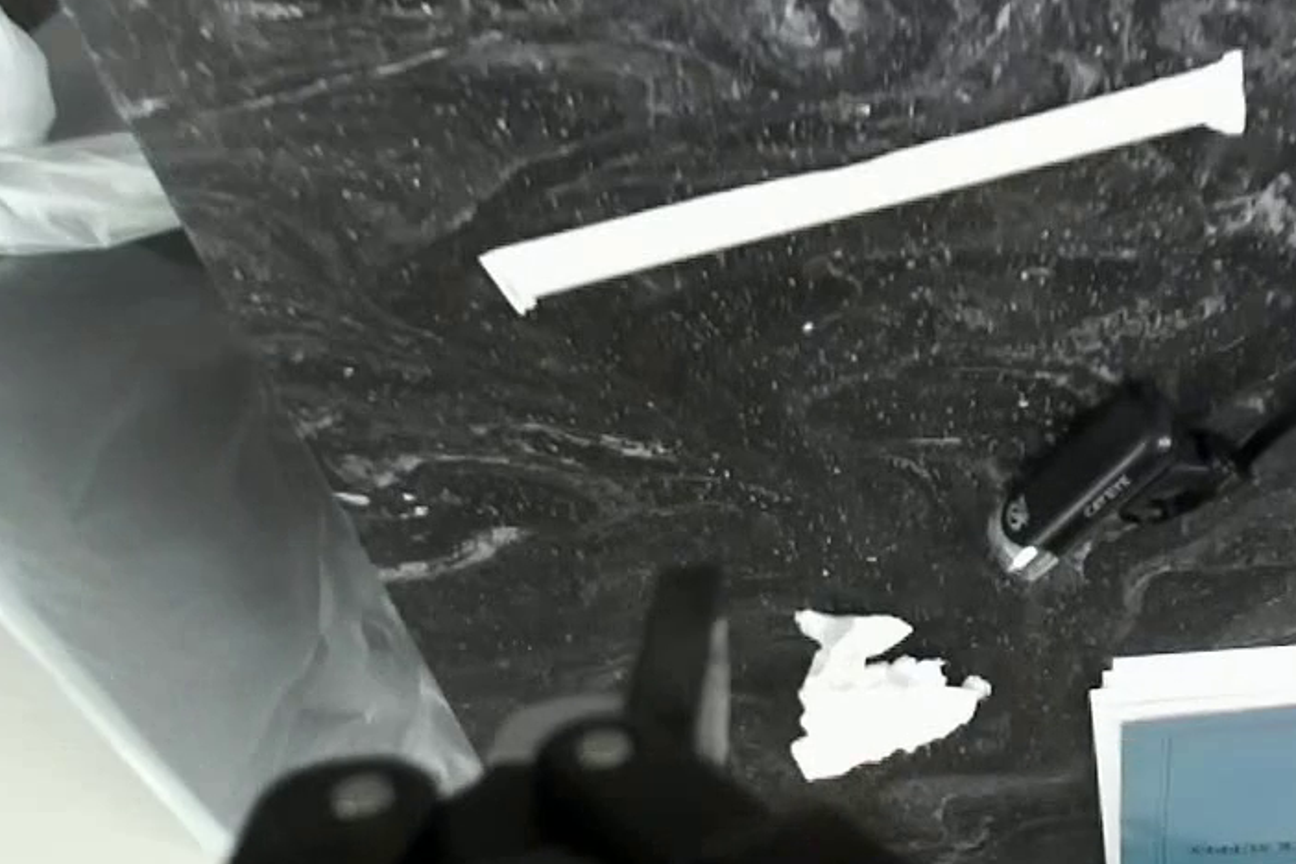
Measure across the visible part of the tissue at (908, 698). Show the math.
Real span ≈ 7.9 cm
Endpoints: (799, 695), (978, 700)
Span in pixels = √((978 − 799)² + (700 − 695)²) = 179 px
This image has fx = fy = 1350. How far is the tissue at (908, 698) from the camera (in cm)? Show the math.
Distance = focal length × real span / span in pixels = 1350 × 7.9 / 179 = 59.6 cm
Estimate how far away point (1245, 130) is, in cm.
40.6
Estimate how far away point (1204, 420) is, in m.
0.484
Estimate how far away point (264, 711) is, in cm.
85.4
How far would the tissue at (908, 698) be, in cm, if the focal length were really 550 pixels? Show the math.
Distance = focal length × real span / span in pixels = 550 × 7.9 / 179 = 24.3 cm
